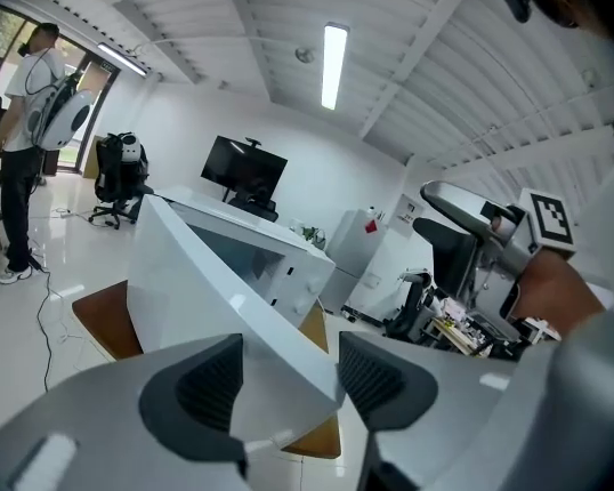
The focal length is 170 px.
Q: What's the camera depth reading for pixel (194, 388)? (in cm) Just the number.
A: 5
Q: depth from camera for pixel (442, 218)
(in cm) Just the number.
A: 257
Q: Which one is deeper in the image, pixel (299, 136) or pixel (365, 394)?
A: pixel (299, 136)
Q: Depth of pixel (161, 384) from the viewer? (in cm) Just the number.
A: 4
